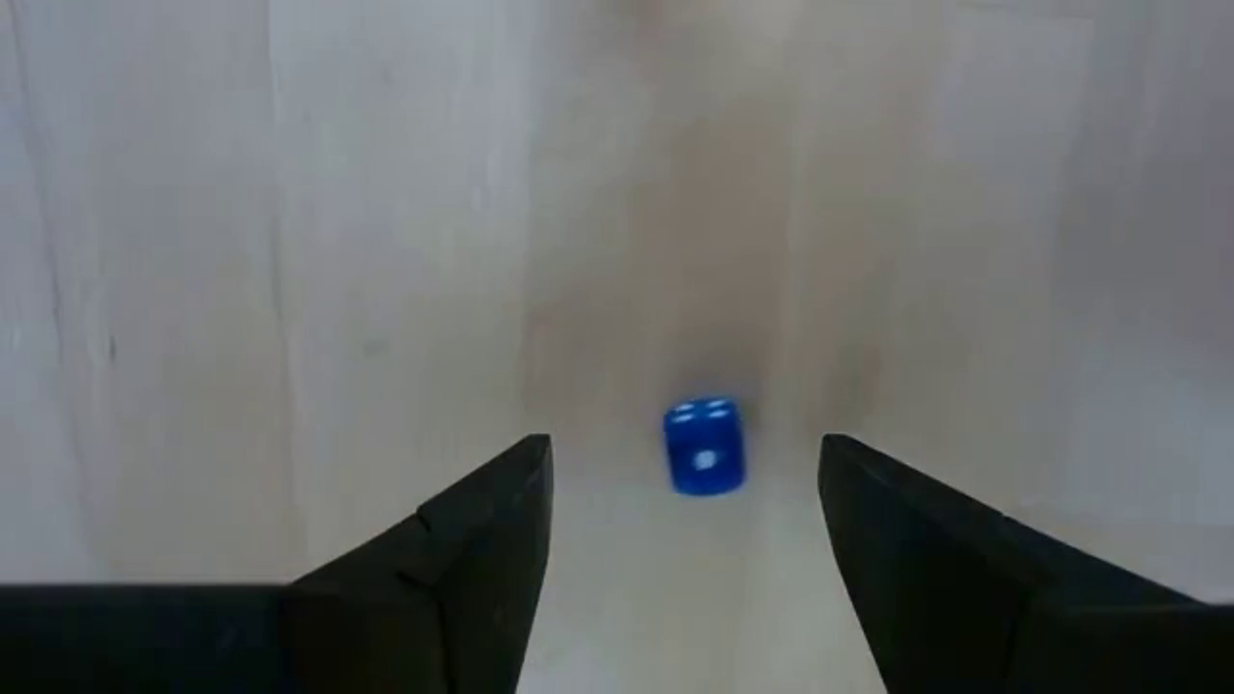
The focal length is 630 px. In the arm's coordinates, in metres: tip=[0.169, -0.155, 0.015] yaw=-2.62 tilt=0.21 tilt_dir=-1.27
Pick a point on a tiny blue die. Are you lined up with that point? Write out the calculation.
Tiny blue die: pixel (702, 448)
Going straight down, the gripper lands at: (672, 445)
Gap right in the picture ≈ 0.006 m
Gap up in the picture ≈ 0.000 m
Picture right, in the arm's axes = (cos(yaw), sin(yaw)) = (cos(-2.62), sin(-2.62)) = (-0.867, -0.498)
Picture up, in the arm's axes = (-sin(yaw), cos(yaw)) = (0.498, -0.867)
Move = gap right × picture right + gap up × picture up = 0.006 × (-0.867, -0.498) + 0.000 × (0.498, -0.867) = (-0.005, -0.003) m
Target = tip + move = (0.169, -0.155) + (-0.005, -0.003) = (0.164, -0.158) m
Length of the move = √((-0.005)² + (-0.003)²) = 0.006 m
Lined up (within 0.02 m)? 0.006 < 0.02, so yes
